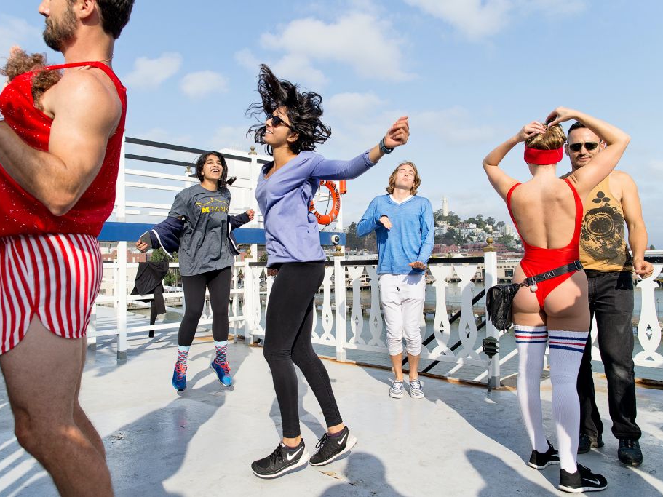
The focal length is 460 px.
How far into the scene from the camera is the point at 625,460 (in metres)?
2.25

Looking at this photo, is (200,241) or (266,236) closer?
(266,236)

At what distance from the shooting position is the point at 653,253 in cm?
378

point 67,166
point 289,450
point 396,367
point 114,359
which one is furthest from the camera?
point 114,359

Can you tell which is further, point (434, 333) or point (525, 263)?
point (434, 333)

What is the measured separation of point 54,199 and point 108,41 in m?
0.54

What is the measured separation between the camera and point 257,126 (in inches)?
104

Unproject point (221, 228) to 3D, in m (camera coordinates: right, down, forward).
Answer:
(-0.91, -0.17, 3.79)

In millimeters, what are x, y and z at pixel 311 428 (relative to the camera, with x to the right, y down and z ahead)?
(-118, 1068, 2736)

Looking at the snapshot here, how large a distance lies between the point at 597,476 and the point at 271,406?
1934 mm

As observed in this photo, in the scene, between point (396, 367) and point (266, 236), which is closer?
point (266, 236)

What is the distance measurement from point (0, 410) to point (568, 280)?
3.50m

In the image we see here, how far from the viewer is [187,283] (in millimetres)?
3682

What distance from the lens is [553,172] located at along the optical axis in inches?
84.4

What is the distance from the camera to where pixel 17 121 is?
1110mm

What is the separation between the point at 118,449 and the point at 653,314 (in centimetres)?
406

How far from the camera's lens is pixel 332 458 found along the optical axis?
2214mm

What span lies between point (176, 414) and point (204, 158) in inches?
81.0

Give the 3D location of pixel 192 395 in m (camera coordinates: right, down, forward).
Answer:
(-1.04, 1.10, 3.43)

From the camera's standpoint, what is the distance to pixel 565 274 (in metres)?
2.06

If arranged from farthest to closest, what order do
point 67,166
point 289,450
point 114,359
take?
point 114,359, point 289,450, point 67,166

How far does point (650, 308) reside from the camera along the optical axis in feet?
12.7

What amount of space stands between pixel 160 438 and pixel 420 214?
244cm
